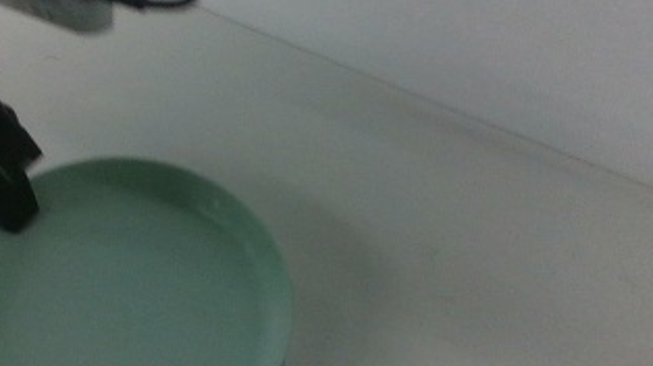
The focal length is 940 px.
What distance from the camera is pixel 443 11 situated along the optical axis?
0.693 meters

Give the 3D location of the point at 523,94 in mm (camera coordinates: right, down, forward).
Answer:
(143, -64, 707)

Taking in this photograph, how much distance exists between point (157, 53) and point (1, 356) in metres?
0.326

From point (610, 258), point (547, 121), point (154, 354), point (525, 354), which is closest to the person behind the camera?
point (154, 354)

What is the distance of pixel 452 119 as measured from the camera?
73.4 cm

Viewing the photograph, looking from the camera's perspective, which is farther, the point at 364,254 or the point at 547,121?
the point at 547,121

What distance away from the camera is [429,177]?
2.269 feet

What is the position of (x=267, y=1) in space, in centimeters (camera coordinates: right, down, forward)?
(-4.8, -14.7, 76.6)

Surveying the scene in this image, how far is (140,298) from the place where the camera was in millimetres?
531

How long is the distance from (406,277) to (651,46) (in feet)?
0.716

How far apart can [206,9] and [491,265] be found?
33.5cm

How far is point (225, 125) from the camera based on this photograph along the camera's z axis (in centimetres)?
70.8

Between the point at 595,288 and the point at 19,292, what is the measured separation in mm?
370

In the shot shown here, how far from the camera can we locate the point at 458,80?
2.383 feet

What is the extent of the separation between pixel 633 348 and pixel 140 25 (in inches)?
17.76

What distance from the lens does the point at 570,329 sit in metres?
0.613

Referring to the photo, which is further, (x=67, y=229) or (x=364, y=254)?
(x=364, y=254)

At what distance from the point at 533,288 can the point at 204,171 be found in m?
0.241

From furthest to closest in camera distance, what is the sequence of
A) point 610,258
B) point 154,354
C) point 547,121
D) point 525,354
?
point 547,121 > point 610,258 > point 525,354 > point 154,354

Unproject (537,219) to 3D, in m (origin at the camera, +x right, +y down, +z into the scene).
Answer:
(0.147, 0.026, 0.673)

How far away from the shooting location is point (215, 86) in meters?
0.735

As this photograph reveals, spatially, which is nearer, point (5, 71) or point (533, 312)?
point (533, 312)

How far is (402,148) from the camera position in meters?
0.709
